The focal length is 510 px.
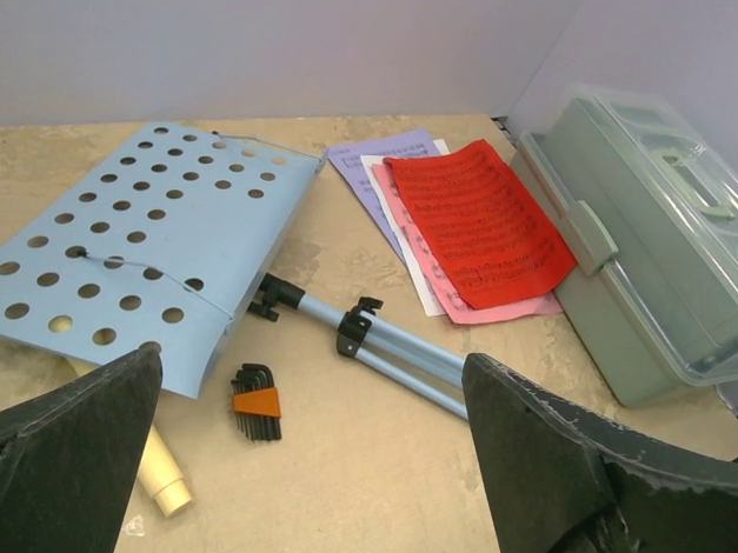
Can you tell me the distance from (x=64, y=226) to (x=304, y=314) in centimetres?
27.7

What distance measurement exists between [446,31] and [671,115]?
14.01 inches

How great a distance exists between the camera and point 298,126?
806 millimetres

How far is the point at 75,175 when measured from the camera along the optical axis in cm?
60.3

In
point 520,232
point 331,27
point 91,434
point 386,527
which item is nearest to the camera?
point 91,434

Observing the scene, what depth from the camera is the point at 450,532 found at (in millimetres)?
502

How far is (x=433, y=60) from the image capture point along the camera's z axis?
33.57 inches

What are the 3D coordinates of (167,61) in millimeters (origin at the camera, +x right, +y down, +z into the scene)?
(-266, -284, 651)

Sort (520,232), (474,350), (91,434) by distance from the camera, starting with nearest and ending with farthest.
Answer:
(91,434) → (474,350) → (520,232)

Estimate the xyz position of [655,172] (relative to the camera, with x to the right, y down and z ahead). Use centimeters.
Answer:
(34.2, -12.5, 62.9)

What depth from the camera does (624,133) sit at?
668 mm

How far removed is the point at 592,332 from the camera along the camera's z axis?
0.696m

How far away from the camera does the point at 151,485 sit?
0.412m

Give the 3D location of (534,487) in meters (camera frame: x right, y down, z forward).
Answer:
(0.031, 0.040, 0.097)

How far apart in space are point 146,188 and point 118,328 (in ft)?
0.732

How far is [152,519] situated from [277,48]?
0.605 metres

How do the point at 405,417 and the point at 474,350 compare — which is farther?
the point at 474,350

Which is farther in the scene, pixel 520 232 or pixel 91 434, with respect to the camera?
pixel 520 232

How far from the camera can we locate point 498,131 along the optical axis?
99.5 centimetres

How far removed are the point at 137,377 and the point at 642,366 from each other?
63.8 cm

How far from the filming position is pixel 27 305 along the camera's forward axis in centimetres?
43.8

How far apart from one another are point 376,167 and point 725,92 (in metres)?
0.497

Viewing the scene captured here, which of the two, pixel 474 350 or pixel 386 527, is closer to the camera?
pixel 386 527
